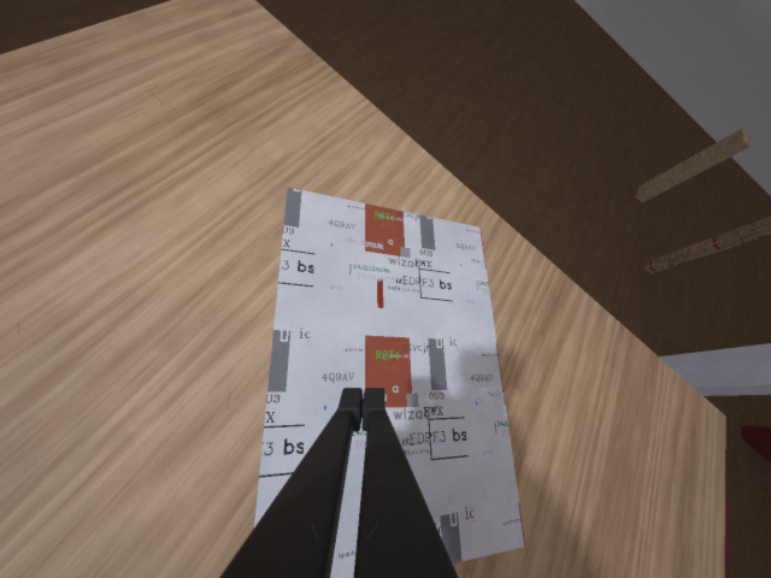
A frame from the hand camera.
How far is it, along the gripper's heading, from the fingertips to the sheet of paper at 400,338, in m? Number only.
0.143
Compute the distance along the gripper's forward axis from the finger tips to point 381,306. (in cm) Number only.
15.2
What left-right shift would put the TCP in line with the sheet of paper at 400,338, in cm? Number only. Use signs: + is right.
2.2
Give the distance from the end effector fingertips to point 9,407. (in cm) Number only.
20.6
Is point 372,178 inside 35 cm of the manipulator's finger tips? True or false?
True
